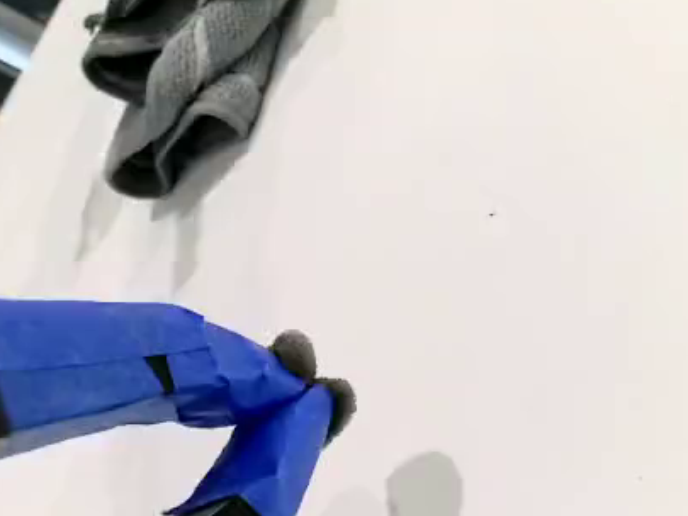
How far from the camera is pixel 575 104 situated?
0.523 ft

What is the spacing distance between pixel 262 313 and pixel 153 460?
0.197 ft

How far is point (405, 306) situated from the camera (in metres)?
0.178

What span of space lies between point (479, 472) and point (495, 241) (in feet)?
0.161

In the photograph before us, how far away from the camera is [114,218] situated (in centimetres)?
36.4

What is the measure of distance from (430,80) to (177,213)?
0.138 m

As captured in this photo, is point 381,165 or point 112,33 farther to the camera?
point 112,33

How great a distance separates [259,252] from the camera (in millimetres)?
242

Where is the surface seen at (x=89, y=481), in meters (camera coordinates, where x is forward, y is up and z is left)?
(0.270, -0.079, 0.090)

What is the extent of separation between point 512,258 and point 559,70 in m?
0.043

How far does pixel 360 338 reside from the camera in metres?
0.186

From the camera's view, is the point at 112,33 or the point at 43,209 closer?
the point at 112,33

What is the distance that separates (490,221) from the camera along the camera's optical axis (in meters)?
0.166

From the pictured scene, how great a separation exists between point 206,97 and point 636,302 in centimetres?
19.2

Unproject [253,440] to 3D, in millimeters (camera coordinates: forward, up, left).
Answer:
(117, -28, 14)

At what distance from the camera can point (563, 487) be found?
128 millimetres

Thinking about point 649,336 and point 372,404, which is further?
point 372,404

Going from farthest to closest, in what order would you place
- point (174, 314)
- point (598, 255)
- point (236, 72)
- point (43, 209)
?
point (43, 209)
point (236, 72)
point (598, 255)
point (174, 314)

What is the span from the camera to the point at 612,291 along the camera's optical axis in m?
0.135

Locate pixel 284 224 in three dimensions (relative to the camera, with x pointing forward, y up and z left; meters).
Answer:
(0.236, 0.010, 0.018)

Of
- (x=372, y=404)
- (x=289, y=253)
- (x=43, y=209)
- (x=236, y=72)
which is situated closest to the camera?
(x=372, y=404)

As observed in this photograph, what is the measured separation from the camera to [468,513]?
0.141 meters
